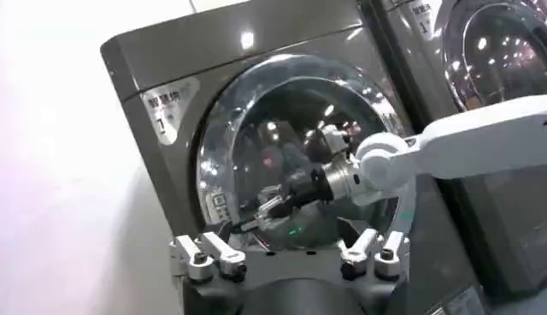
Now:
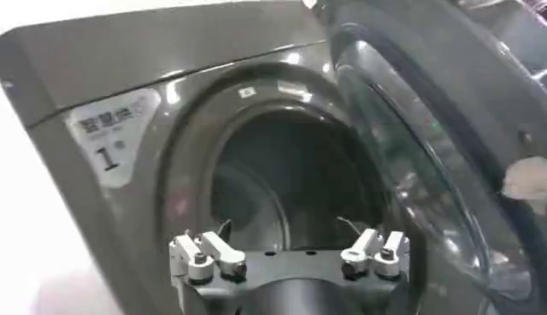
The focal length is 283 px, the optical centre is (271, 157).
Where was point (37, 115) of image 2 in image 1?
[126, 93]
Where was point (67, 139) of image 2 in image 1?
[141, 110]
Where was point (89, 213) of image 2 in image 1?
[151, 158]
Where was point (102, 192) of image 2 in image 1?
[159, 146]
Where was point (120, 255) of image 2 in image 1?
[167, 187]
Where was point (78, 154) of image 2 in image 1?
[147, 121]
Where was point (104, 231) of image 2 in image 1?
[159, 171]
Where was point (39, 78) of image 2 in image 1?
[128, 69]
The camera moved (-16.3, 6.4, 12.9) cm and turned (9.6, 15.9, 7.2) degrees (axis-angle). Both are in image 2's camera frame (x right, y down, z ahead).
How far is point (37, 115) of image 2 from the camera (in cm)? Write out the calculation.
In image 1: (126, 93)
Lens distortion: small
With the camera's turn undone = (126, 93) rotated by (-9.6, -15.9, -7.2) degrees = (6, 161)
Disparity in y = 161 - 115 = 46 px
Pixels from centre = 161 - 157 = 4 px
Depth = (focal length * move down - pixels from centre * move ahead) / disparity = (283 * 6.4 - 4 * 12.9) / 46 = (1811.2 - 51.6) / 46 = 1759.6 / 46 = 38.3 cm
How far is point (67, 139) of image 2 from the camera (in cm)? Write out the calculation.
In image 1: (141, 110)
Lens distortion: small
With the camera's turn undone = (141, 110) rotated by (-9.6, -15.9, -7.2) degrees = (28, 179)
Disparity in y = 179 - 139 = 40 px
Pixels from centre = 179 - 157 = 22 px
Depth = (focal length * move down - pixels from centre * move ahead) / disparity = (283 * 6.4 - 22 * 12.9) / 40 = (1811.2 - 283.8) / 40 = 1527.4 / 40 = 38.2 cm
